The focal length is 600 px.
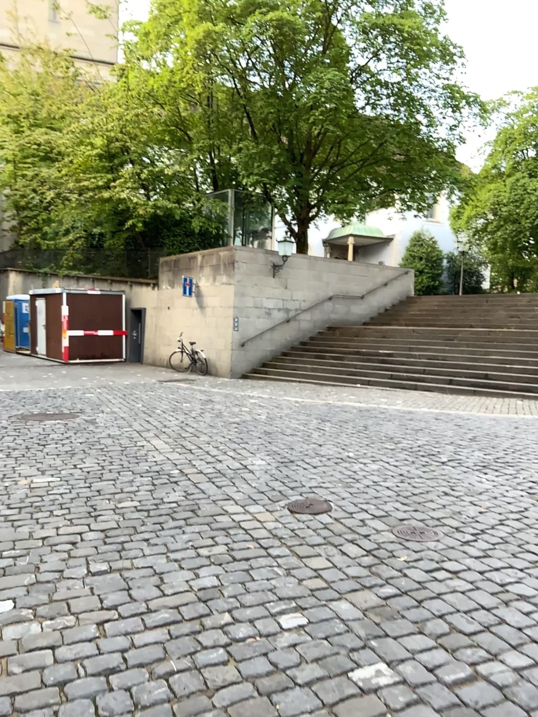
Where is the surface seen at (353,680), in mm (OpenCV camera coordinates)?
(293, 1147, 2123)

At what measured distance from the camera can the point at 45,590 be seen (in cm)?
281

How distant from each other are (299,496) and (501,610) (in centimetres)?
195

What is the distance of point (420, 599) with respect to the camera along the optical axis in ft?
9.02

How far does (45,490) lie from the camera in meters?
4.46

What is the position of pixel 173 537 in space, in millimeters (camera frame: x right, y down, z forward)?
(-565, 1062, 3514)

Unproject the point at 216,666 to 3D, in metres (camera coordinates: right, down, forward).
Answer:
(-0.20, 1.14, 2.20)

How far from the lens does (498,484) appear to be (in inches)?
185

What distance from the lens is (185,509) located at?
13.3 feet

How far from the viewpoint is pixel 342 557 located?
325 centimetres

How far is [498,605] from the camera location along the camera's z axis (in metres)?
2.70

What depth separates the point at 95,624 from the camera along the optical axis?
8.20 feet

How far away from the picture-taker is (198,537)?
352 cm

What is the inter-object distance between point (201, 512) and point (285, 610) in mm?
1475
